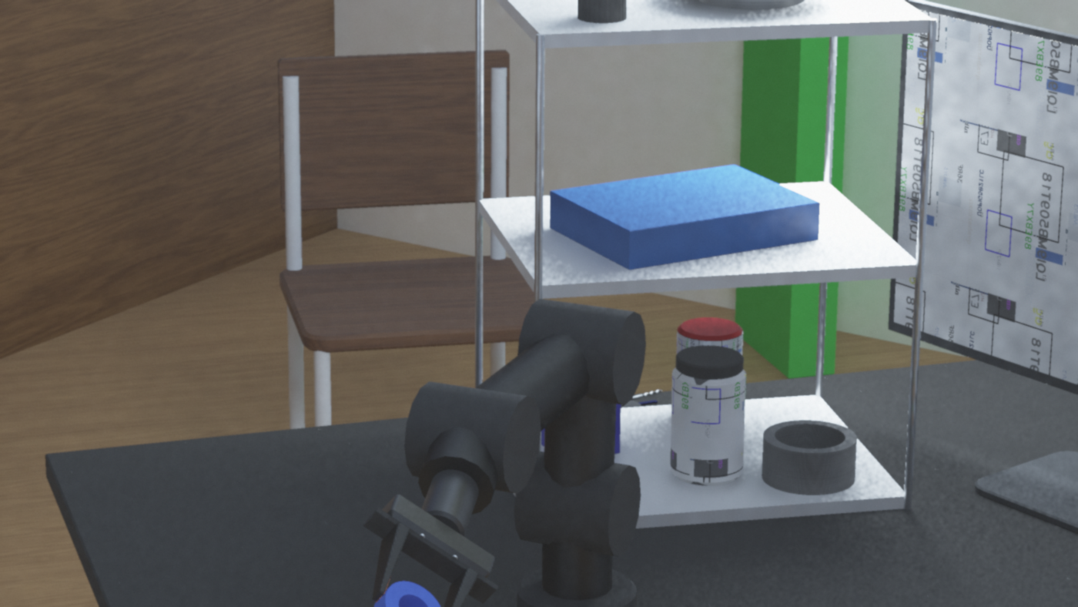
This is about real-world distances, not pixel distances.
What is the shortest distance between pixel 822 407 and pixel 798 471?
273mm

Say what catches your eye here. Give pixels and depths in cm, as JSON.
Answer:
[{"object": "box", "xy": [684, 216], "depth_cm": 296.4}]

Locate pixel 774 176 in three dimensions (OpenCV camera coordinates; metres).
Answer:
(0.495, -0.267, 6.019)

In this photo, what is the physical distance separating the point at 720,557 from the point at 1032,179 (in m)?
0.53

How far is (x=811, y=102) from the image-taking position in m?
5.86

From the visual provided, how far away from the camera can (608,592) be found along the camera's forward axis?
8.984 feet

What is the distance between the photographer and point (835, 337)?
6.04 metres

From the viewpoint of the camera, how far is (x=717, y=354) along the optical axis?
3.05m

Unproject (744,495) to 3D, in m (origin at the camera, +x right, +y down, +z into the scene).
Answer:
(0.219, 0.204, 3.033)

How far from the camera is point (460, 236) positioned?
6874 mm

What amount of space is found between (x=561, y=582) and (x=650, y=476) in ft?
1.26

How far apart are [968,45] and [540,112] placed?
0.53 metres

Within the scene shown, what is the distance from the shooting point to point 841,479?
3043 millimetres

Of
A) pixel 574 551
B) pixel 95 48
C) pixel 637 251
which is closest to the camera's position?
pixel 574 551

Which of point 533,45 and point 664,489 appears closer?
point 664,489

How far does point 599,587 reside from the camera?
107.31 inches

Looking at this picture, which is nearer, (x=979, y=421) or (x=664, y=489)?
(x=664, y=489)

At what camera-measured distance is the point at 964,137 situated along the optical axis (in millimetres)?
3099
